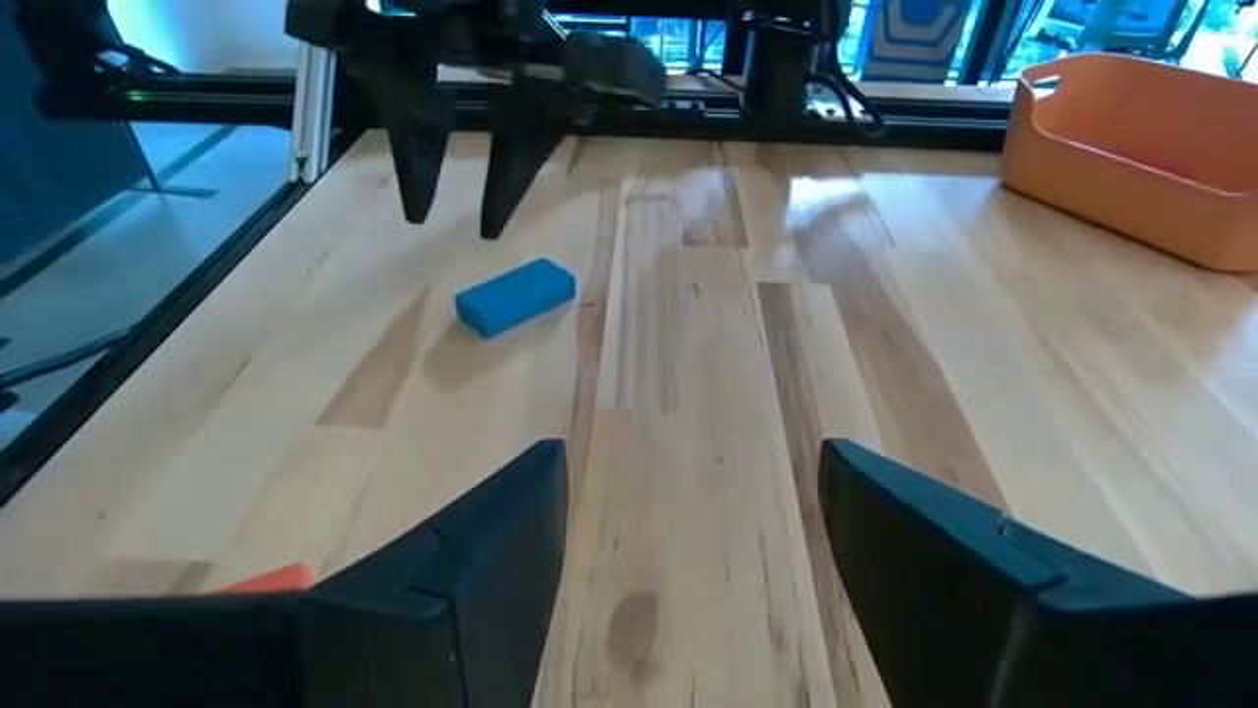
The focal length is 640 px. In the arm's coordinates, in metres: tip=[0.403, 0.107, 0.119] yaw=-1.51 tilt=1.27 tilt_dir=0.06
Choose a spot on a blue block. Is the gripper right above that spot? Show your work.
Blue block: pixel (515, 297)
Spot straight below the gripper: below the picture
Gap right in the picture ≈ -0.078 m
Gap up in the picture ≈ 0.216 m
Picture right, in the arm's axes = (cos(yaw), sin(yaw)) = (cos(-1.51), sin(-1.51)) = (0.061, -0.998)
Picture up, in the arm's axes = (-sin(yaw), cos(yaw)) = (0.998, 0.061)
Move = gap right · picture right + gap up · picture up = -0.078 · (0.061, -0.998) + 0.216 · (0.998, 0.061) = (0.211, 0.091) m
Target = tip + move = (0.403, 0.107) + (0.211, 0.091) = (0.614, 0.198) m
Distance to move = √(0.211² + 0.091²) = 0.230 m
Lined up (within 0.02 m)? 0.230 ≥ 0.02, so no
